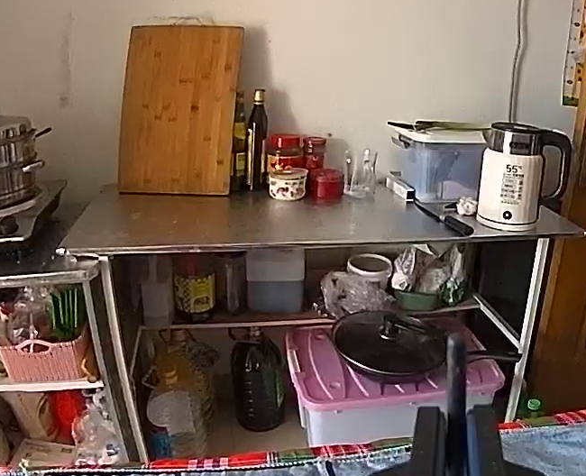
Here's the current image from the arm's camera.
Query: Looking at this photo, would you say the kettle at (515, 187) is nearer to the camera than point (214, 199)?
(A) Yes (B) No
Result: A
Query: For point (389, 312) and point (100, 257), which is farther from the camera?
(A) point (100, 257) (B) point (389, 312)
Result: B
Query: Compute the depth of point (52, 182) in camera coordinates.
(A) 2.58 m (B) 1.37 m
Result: B
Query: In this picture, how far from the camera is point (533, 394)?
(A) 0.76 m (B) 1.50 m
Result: B
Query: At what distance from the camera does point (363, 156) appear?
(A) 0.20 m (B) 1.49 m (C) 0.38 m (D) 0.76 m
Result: B
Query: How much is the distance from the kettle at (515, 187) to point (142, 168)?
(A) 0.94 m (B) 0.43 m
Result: A
